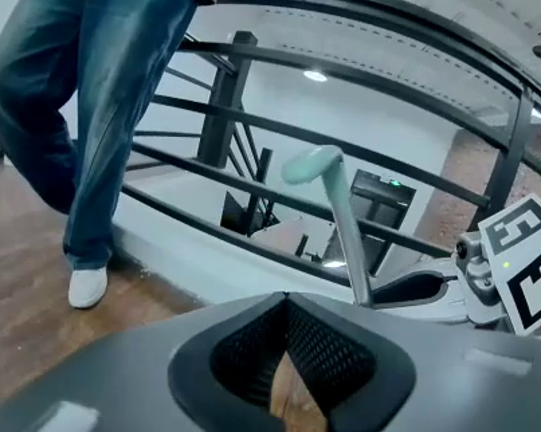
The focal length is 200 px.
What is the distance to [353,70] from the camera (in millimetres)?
363

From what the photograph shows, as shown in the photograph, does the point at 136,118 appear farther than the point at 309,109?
No

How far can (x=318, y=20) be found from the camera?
8.557ft

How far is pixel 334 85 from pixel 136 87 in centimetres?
469.7

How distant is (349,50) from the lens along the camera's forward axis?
9.972 feet

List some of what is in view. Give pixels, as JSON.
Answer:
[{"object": "person", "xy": [104, 59]}]

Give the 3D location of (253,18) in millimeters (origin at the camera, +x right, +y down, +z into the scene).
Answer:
(-343, -3333, 2528)

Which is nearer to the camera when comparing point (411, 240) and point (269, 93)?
point (411, 240)

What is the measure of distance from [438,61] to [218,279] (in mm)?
4504

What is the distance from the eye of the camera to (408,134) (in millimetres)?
3875

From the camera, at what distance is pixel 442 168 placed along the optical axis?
157.28 inches

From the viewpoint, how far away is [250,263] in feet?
2.281

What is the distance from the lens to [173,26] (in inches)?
12.86

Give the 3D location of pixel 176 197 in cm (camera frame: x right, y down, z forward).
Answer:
(-58.9, -10.8, 120.8)

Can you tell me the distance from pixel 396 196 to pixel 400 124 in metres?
2.030

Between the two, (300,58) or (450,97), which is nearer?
(300,58)

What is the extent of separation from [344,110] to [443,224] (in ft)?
11.866

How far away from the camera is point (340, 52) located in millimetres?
3302
